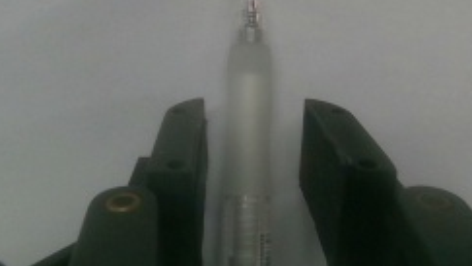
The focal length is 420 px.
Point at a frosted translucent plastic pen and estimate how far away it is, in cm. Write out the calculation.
Location: (245, 200)
Endpoints: (225, 166), (268, 167)
Size in the image = √((268 − 225)² + (167 − 166)²) = 43 px
True size ≈ 1.0 cm
Distance = focal length × true size ÷ size in the image = 420 × 1.0 ÷ 43 = 9.8 cm
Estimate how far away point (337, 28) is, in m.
0.117
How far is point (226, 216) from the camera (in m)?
0.096
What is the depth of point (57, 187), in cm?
10.7
